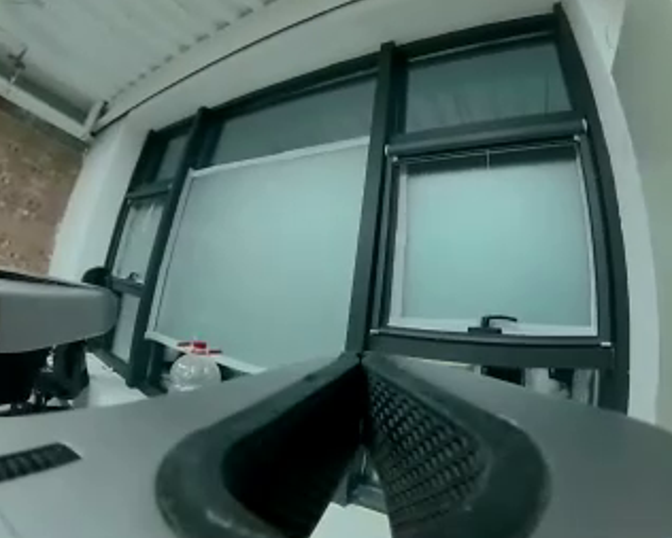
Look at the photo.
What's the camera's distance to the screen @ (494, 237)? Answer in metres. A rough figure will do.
1.1 metres.
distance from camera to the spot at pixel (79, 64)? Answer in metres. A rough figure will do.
2.0 metres.
